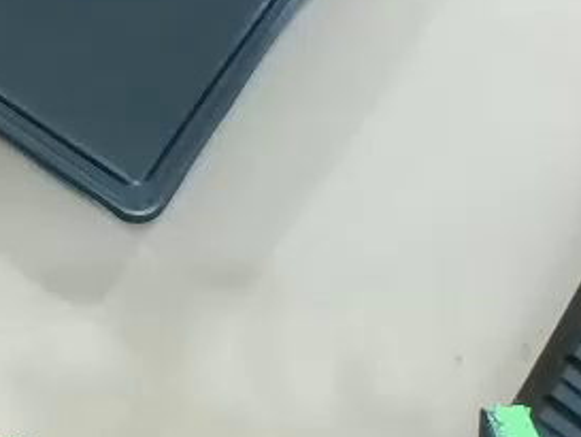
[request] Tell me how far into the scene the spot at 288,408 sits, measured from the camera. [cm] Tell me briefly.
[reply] The camera sees the spot at 288,408 at a depth of 24.8 cm.
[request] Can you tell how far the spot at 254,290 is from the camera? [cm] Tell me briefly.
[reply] The range from the camera to the spot at 254,290 is 25.2 cm.
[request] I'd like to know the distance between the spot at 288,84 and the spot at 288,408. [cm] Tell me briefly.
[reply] Measured point to point, the spot at 288,84 and the spot at 288,408 are 11.0 cm apart.
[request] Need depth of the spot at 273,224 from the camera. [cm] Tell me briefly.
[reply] The camera is separated from the spot at 273,224 by 25.6 cm.
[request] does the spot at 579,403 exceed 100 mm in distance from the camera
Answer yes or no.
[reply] yes
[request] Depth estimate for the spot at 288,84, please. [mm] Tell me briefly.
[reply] From the viewpoint of this photo, the spot at 288,84 is 265 mm away.
